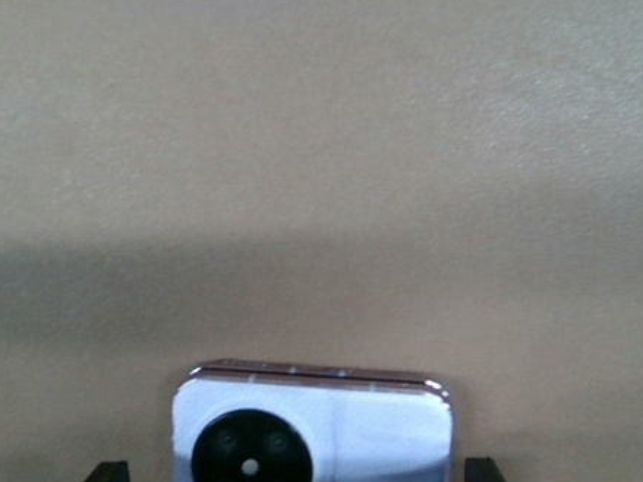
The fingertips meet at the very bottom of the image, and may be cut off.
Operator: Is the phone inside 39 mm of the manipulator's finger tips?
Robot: yes
